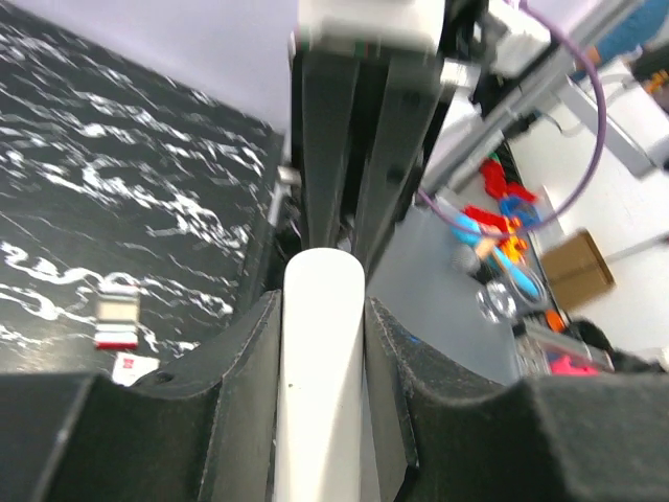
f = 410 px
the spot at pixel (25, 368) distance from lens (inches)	14.5
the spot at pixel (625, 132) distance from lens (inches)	25.1
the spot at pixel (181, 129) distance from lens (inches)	24.5
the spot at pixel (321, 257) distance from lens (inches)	5.3
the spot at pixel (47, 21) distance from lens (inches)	23.9
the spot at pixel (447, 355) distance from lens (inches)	25.6
